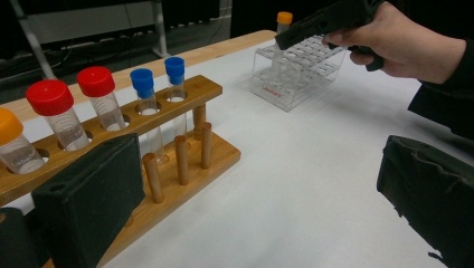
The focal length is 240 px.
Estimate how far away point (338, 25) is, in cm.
30.3
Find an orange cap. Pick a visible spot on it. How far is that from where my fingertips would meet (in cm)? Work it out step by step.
Where the fingertips would meet: pixel (257, 150), depth ≈ 11.4 cm
Orange cap: pixel (10, 124), depth ≈ 13.0 cm
Ahead = object depth - fingertip depth = 13.0 - 11.4 = 1.6 cm
Right of the fingertips ≈ -13.2 cm
Down from the fingertips ≈ -1.3 cm
Total distance = √(ahead² + right² + down²) = √(1.6² + (-13.2)² + (-1.3)²) = 13.4 cm
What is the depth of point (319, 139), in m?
0.331
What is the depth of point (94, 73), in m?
0.159
